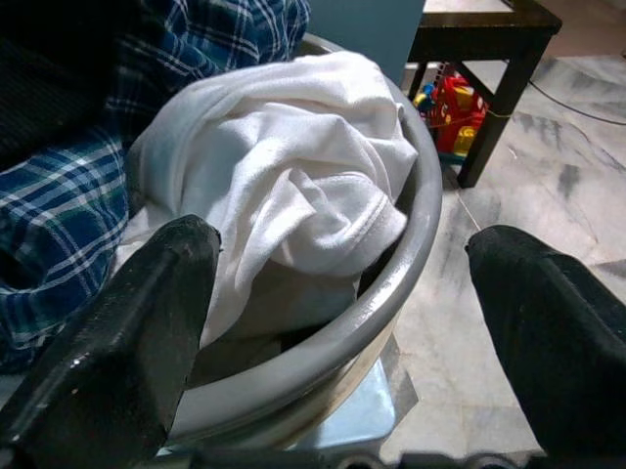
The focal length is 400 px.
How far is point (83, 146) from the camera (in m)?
0.14
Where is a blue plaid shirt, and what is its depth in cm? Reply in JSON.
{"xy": [64, 199], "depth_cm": 11.9}
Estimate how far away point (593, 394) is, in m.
0.06
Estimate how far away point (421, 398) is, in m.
0.70
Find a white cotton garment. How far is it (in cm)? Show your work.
Location: (290, 155)
Opposite edges: (211, 78), (301, 271)
Size in pixels = sqrt((301 - 211)^2 + (271 - 78)^2) = 213 px
Real size: about 8.2 cm
Depth = focal length * real size / size in pixels = 400 * 8.2 / 213 = 15.4 cm
